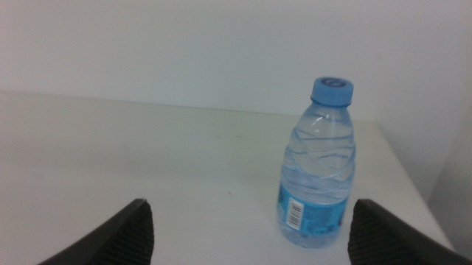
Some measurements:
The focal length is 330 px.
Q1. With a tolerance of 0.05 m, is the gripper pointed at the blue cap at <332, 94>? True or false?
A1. False.

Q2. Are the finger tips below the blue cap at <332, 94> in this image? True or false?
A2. True.

